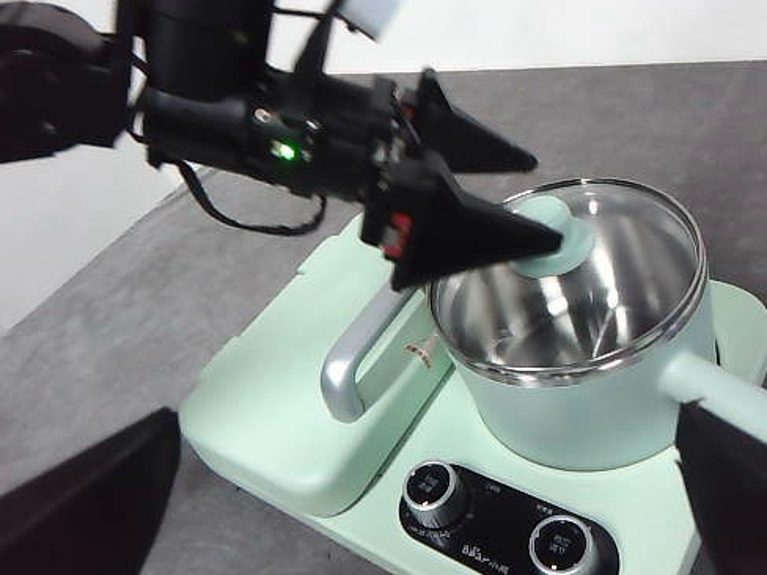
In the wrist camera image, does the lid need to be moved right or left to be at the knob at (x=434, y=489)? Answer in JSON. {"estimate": "left"}
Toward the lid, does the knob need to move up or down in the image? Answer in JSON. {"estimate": "up"}
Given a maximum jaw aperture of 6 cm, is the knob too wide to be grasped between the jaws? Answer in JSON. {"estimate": false}
